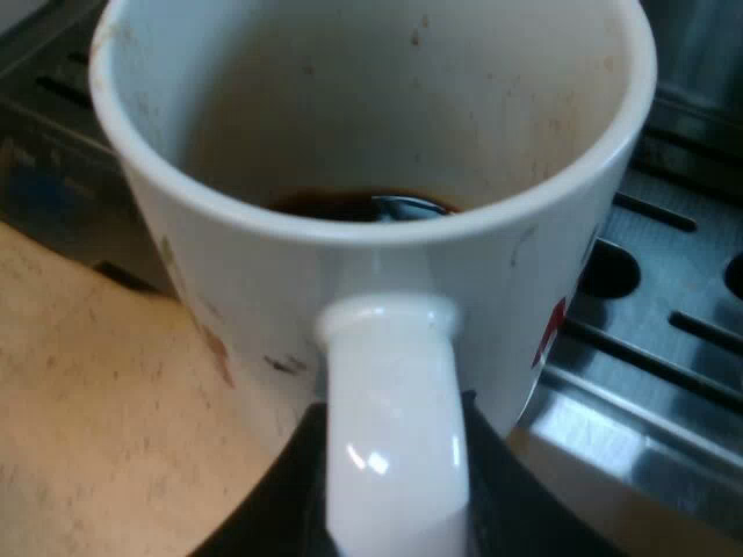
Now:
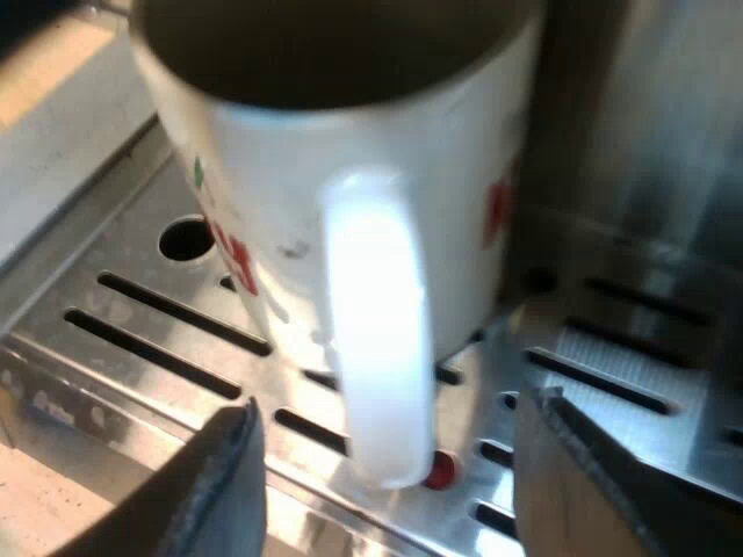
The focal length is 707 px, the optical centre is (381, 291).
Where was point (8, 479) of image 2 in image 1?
out of view
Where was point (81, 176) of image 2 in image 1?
out of view
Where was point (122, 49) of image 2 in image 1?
out of view
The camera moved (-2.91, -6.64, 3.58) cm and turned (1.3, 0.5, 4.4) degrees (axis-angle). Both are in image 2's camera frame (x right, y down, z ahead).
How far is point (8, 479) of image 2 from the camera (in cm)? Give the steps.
Same point in image 1: out of view, so can't triangulate
Depth by eye ~ 26.0 cm
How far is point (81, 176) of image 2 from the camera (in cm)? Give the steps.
Same point in image 1: out of view, so can't triangulate
Depth by eye ~ 27.5 cm
